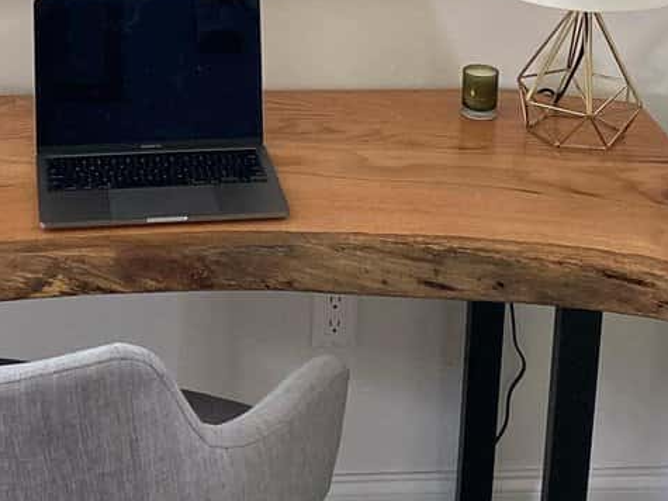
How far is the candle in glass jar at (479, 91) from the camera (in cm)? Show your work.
Endpoints: (479, 64), (479, 118)
True size ≈ 7.2 cm
Apparent size = 118 - 64 = 54 px
Focal length ≈ 1880 px
Depth = focal length * true size / apparent size = 1880 * 7.2 / 54 = 250.7 cm
